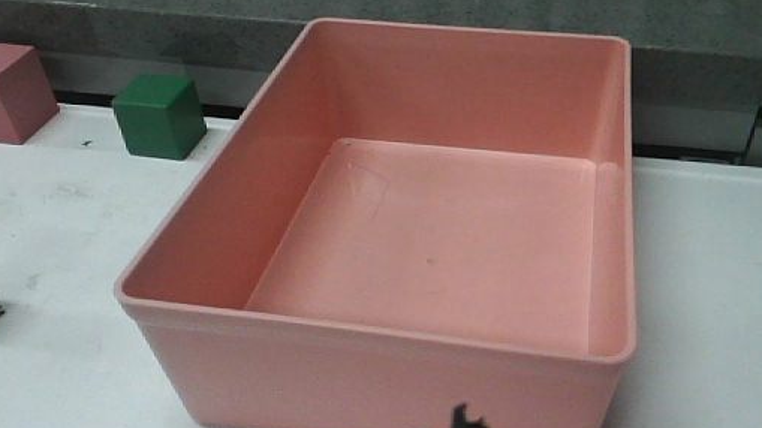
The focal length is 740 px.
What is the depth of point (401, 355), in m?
0.333
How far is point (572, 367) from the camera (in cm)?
31.7
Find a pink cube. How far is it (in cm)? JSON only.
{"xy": [8, 101], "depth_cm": 60.4}
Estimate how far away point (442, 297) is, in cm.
48.4
